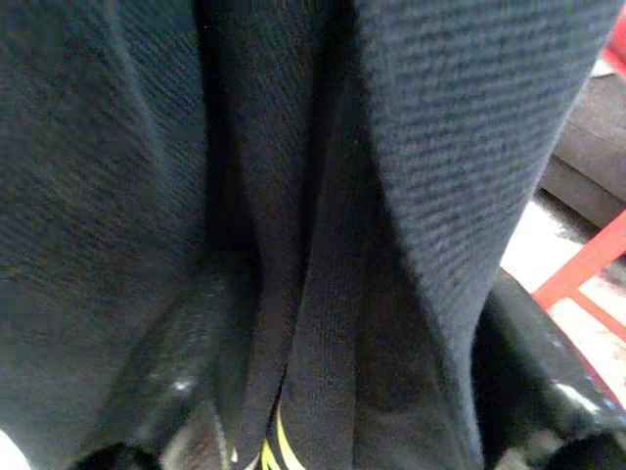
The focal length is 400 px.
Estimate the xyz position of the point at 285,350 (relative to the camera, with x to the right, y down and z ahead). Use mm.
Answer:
(-8, 30, 107)

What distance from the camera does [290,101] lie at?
0.070 m

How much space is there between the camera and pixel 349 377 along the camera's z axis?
0.093 meters

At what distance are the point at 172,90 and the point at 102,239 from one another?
0.029m

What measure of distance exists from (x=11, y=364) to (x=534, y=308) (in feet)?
0.359

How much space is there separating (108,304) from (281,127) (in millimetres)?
51

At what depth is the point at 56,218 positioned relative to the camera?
6.6 centimetres

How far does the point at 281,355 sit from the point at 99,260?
0.053 metres

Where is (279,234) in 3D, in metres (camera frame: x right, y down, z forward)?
(-0.008, 0.000, 0.085)

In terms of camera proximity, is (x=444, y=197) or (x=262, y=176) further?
(x=262, y=176)

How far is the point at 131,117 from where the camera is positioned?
59 mm

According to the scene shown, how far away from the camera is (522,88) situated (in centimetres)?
5.2

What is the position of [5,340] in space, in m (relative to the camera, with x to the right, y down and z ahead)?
(-0.067, 0.022, 0.085)

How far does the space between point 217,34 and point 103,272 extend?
50 millimetres

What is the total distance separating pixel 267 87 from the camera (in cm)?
6.8

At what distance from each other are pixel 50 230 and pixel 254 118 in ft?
0.131

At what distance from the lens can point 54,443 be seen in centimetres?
9.6

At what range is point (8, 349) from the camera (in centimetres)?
8.7

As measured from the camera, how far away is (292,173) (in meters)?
0.076

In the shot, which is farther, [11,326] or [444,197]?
[11,326]
